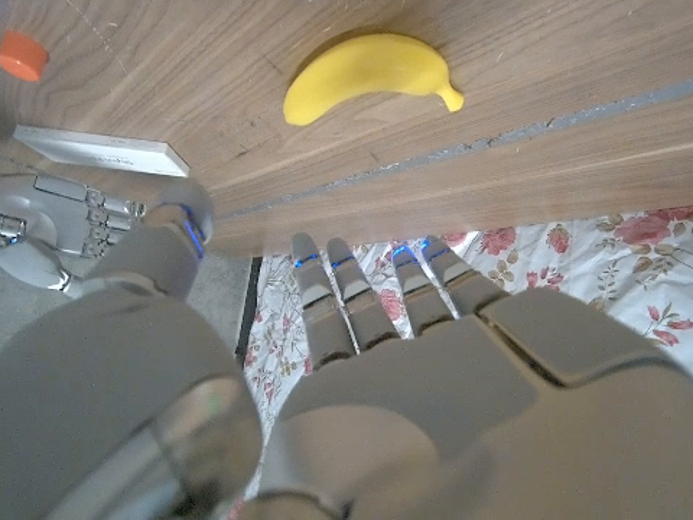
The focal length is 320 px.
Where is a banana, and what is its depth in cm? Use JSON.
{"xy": [367, 77], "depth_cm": 24.7}
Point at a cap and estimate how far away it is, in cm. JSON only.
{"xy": [20, 54], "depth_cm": 27.3}
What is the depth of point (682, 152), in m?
0.343
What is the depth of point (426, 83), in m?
0.250
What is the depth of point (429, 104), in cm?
31.0
